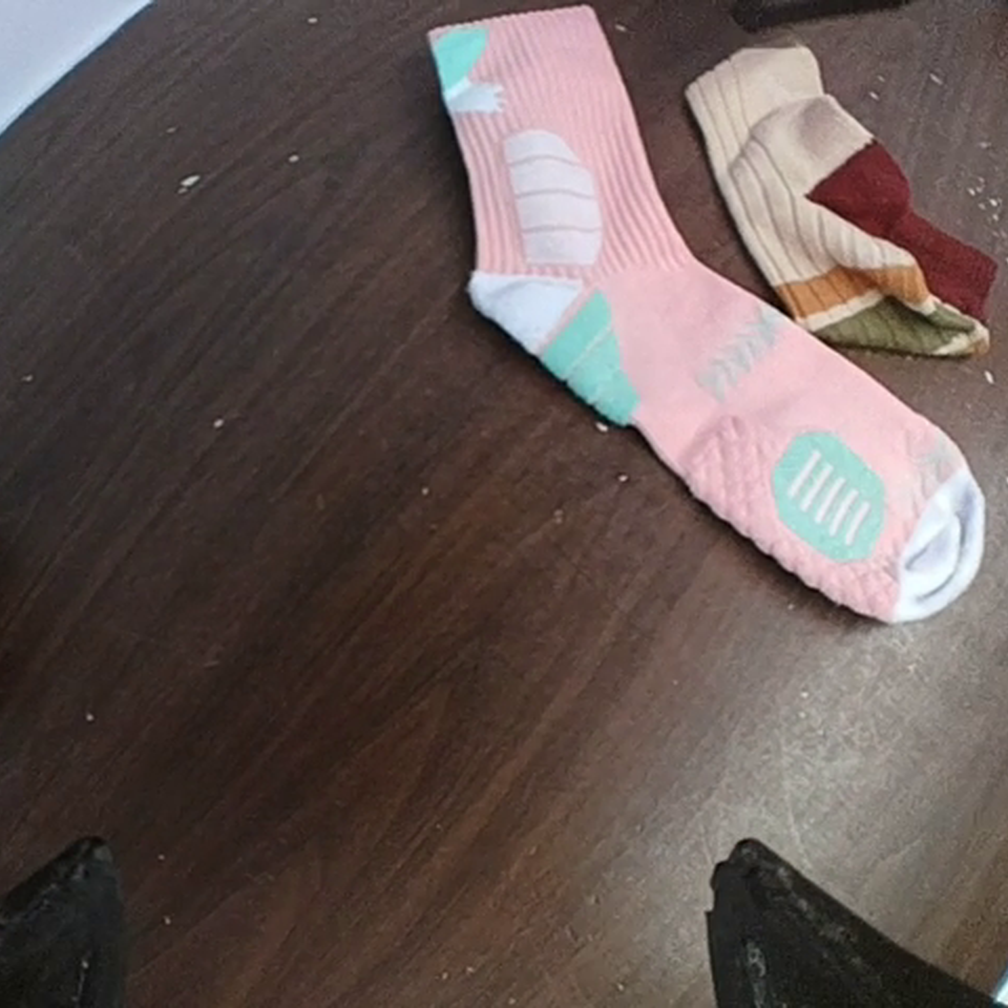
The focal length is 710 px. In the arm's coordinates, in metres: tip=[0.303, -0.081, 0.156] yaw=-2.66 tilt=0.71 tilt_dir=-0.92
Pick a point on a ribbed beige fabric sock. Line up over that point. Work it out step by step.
Ribbed beige fabric sock: pixel (778, 135)
Going straight down, the gripper lands at: (477, 793)
Offset right in the picture ≈ 0.156 m
Offset up in the picture ≈ 0.283 m
Picture right, in the arm's axes = (cos(yaw), sin(yaw)) = (cos(-2.66), sin(-2.66)) = (-0.886, -0.463)
Picture up, in the arm's axes = (-sin(yaw), cos(yaw)) = (0.463, -0.886)
Move = offset right * picture right + offset up * picture up = 0.156 * (-0.886, -0.463) + 0.283 * (0.463, -0.886) = (-0.007, -0.323) m
New position = tip + move = (0.303, -0.081) + (-0.007, -0.323) = (0.296, -0.404) m
Length of the move = sqrt((-0.007)^2 + (-0.323)^2) = 0.323 m
Lined up before the move (within 0.02 m)? 0.323 >= 0.02, so no
